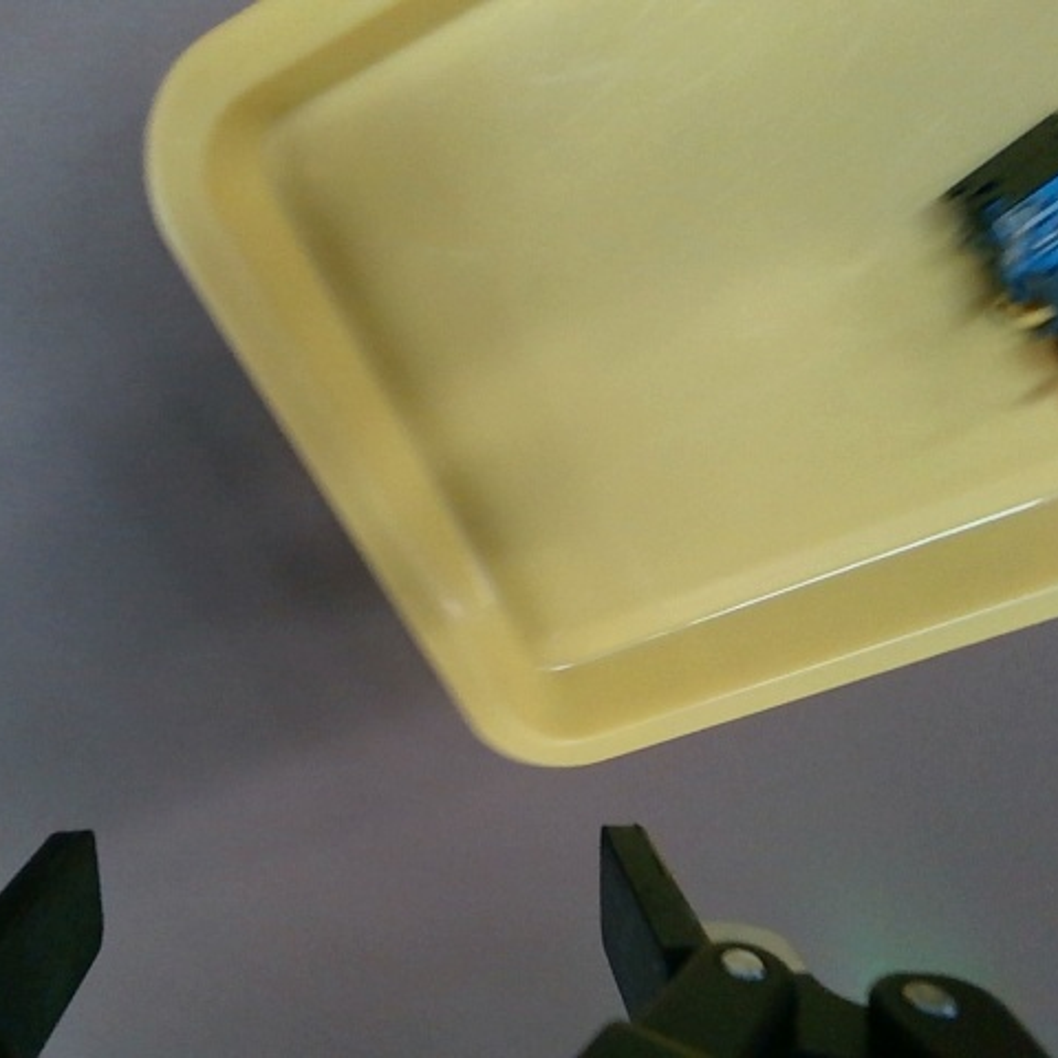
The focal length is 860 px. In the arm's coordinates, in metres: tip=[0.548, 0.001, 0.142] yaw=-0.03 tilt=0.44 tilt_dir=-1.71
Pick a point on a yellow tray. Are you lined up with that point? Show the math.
Yellow tray: pixel (594, 287)
Where the gripper would land: (388, 515)
Offset right in the image ≈ 0.060 m
Offset up in the image ≈ 0.066 m
Image right, in the arm's axes = (cos(yaw), sin(yaw)) = (cos(-0.03), sin(-0.03)) = (1.000, -0.030)
Image up, in the arm's axes = (-sin(yaw), cos(yaw)) = (0.030, 1.000)
Move = offset right · image right + offset up · image up = 0.060 · (1.000, -0.030) + 0.066 · (0.030, 1.000) = (0.062, 0.064) m
Target = tip + move = (0.548, 0.001) + (0.062, 0.064) = (0.610, 0.065) m
Length of the move = √(0.062² + 0.064²) = 0.089 m
Lined up (within 0.02 m)? 0.089 ≥ 0.02, so no
